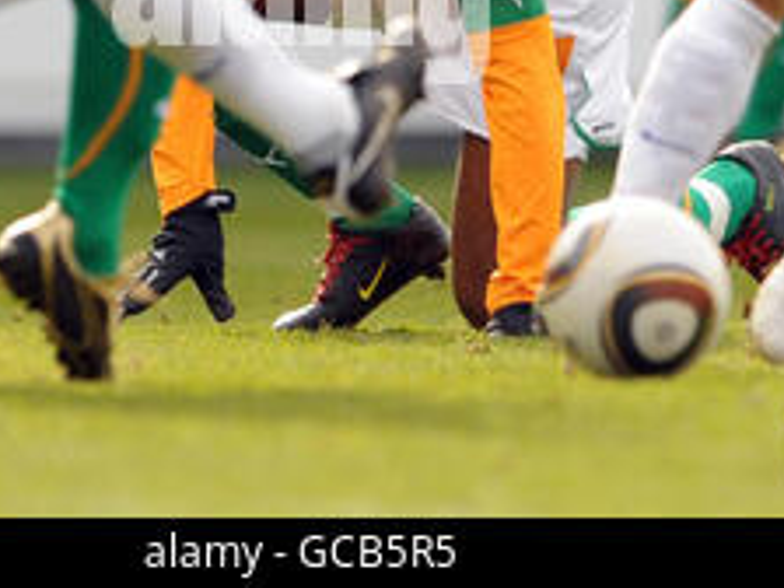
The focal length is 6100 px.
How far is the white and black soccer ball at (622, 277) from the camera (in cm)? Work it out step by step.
Edges: (538, 290), (731, 290)
Actual size ≈ 29.3 cm
Size in pixels = 731 - 538 = 193 px
Depth = focal length × actual size / size in pixels = 6100 × 29.3 / 193 = 926.1 cm
